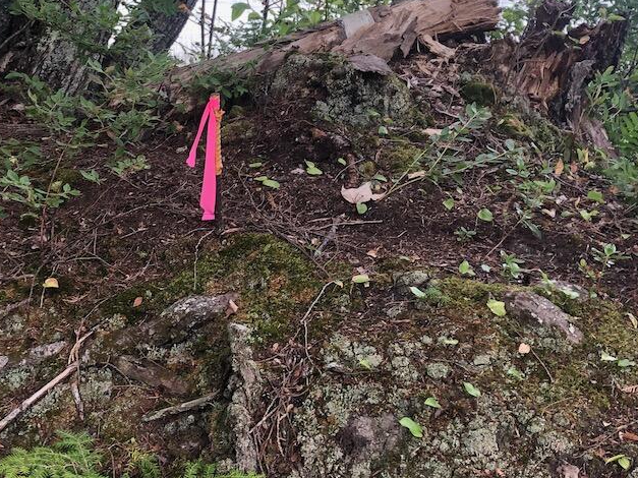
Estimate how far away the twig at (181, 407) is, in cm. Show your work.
Endpoints: (143, 420), (218, 397)
True span ≈ 14.9 cm
Span in the image = sqrt((218 - 143)^2 + (420 - 397)^2) = 78 px
Focal length ≈ 1050 px
Distance from the camera = focal length * true span / span in the image = 1050 * 14.9 / 78 = 200.6 cm
